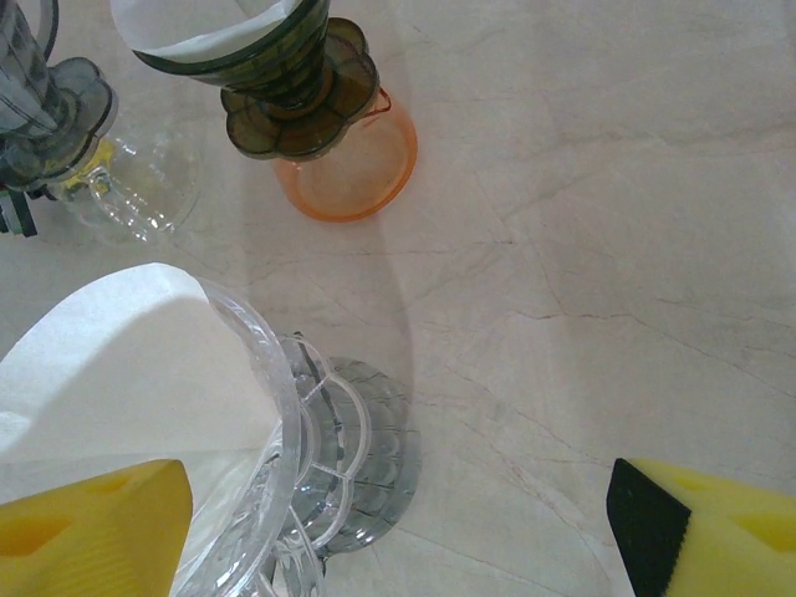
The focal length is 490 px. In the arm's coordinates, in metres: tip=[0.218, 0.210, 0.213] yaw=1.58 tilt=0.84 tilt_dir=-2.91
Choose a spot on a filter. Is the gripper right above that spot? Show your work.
Filter: pixel (118, 374)
Spot straight below the gripper: (484, 481)
Error right in the image ≈ -0.097 m
Error up in the image ≈ 0.032 m
Image right, in the arm's axes = (cos(yaw), sin(yaw)) = (cos(1.58), sin(1.58)) = (-0.009, 1.000)
Image up, in the arm's axes = (-sin(yaw), cos(yaw)) = (-1.000, -0.009)
Move = error right · image right + error up · image up = -0.097 · (-0.009, 1.000) + 0.032 · (-1.000, -0.009) = (-0.031, -0.097) m
Goal = tip + move = (0.218, 0.210) + (-0.031, -0.097) = (0.187, 0.113) m
Length of the move = √((-0.031)² + (-0.097)²) = 0.102 m
Lined up (within 0.02 m)? 0.102 ≥ 0.02, so no
